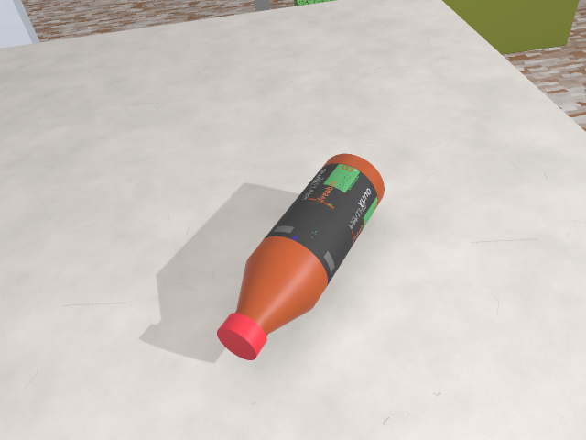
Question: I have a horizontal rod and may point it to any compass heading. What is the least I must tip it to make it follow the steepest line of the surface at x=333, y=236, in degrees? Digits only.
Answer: 52

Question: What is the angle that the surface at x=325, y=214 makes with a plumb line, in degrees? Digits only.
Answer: 66

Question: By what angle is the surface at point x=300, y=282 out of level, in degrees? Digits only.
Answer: 56

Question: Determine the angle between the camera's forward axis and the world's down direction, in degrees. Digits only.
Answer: 48

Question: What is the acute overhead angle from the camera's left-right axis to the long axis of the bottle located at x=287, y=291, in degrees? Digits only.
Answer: 61

